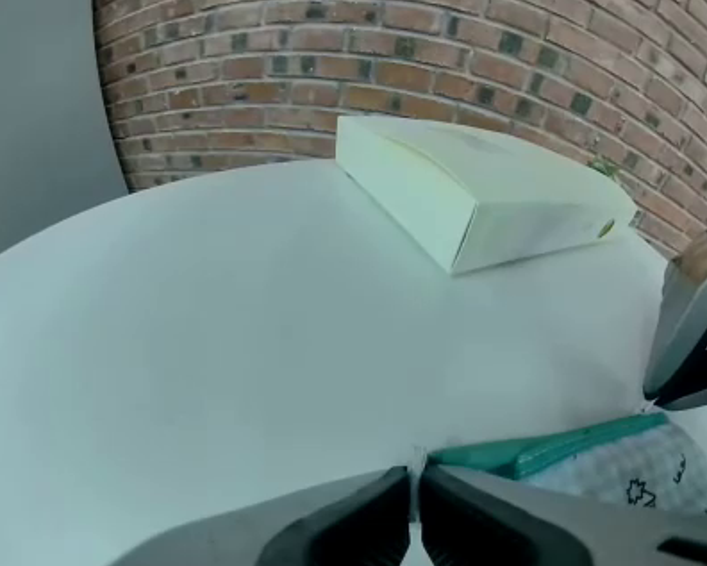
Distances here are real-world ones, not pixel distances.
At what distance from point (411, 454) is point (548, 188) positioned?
0.746ft

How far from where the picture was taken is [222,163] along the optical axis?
2.472ft

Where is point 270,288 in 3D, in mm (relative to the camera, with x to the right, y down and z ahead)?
(-55, 3, 180)

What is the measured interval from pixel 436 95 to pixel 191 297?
0.60 m

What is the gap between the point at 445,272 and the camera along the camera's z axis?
196 mm

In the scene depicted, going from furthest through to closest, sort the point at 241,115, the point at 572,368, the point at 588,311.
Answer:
the point at 241,115 → the point at 588,311 → the point at 572,368

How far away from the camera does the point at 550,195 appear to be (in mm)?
179

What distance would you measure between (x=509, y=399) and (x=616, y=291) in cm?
20.3

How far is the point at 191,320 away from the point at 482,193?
0.645 feet

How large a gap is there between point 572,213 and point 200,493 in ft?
1.04

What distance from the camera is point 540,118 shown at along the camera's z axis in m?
0.47

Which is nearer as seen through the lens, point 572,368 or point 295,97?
point 572,368

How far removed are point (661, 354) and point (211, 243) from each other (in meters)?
0.33

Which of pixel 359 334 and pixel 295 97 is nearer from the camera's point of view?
pixel 359 334

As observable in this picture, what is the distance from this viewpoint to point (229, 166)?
2.480 feet

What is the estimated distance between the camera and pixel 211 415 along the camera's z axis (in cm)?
11.7

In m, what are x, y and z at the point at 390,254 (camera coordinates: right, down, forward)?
(0.028, -0.022, 0.209)

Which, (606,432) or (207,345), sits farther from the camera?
(207,345)

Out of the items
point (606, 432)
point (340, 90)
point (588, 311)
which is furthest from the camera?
point (340, 90)

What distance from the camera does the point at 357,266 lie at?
0.20m

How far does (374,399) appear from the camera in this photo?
0.12 meters

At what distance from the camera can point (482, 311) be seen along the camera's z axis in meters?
0.17

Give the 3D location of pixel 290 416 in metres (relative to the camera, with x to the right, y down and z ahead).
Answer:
(-0.032, 0.061, 0.117)
